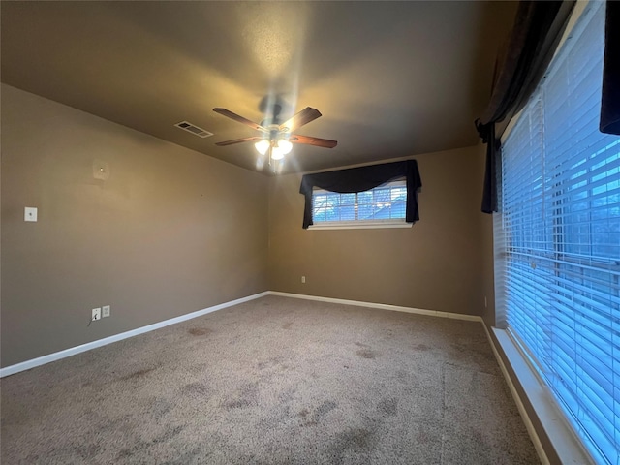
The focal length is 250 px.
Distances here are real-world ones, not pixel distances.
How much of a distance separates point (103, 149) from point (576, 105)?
3.78 meters

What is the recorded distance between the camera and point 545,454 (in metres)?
1.21

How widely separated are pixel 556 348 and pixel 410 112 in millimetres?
2201

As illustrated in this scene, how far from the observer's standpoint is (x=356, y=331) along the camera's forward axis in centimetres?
304

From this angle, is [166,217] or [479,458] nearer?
[479,458]

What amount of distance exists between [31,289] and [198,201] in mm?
1948

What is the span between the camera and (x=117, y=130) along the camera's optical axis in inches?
111

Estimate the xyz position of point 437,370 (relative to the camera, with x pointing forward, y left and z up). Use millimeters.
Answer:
(2135, -1076, -1166)

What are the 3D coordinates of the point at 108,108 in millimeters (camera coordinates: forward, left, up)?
(2473, 1967, 1218)

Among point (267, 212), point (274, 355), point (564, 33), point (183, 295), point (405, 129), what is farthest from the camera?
point (267, 212)

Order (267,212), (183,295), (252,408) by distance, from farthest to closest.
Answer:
(267,212), (183,295), (252,408)

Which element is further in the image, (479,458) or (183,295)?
(183,295)

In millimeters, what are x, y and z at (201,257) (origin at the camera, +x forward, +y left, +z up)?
(3762, 1608, -368)

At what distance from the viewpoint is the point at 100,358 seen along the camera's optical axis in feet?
7.82

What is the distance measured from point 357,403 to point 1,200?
128 inches

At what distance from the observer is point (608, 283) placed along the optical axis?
0.88 metres

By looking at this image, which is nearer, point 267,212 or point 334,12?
point 334,12

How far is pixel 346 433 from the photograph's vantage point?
4.78ft

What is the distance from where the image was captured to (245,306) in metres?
4.16

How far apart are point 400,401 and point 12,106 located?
389cm

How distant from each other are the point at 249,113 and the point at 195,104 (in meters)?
0.50

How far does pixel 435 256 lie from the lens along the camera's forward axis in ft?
12.2

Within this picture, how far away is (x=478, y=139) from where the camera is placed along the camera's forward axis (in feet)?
10.6
